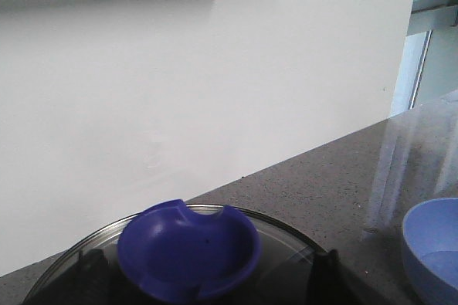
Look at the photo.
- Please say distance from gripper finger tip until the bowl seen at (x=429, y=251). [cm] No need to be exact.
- 34 cm
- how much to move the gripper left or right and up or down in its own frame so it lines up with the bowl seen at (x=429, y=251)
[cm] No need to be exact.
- 22 cm right and 13 cm down
